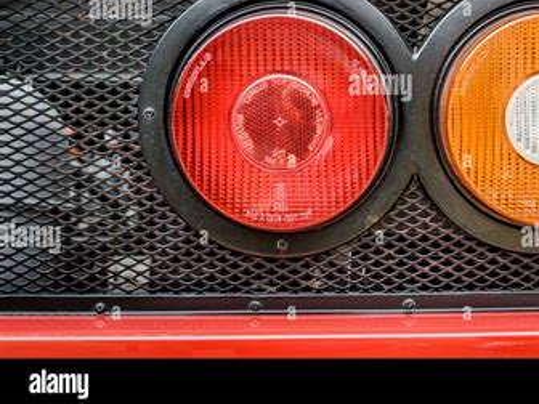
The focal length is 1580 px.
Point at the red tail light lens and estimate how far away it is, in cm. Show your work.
Position in the image: (279, 121)
Edge pixels: (251, 15), (310, 228)
Size in the image = √((310 − 251)² + (228 − 15)²) = 221 px
True size ≈ 12.0 cm
Distance = focal length × true size / size in the image = 1580 × 12.0 / 221 = 85.8 cm
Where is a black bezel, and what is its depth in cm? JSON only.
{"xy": [194, 36], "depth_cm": 86.6}
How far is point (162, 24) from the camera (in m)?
0.890
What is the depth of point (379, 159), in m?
0.864
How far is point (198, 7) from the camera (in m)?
0.869
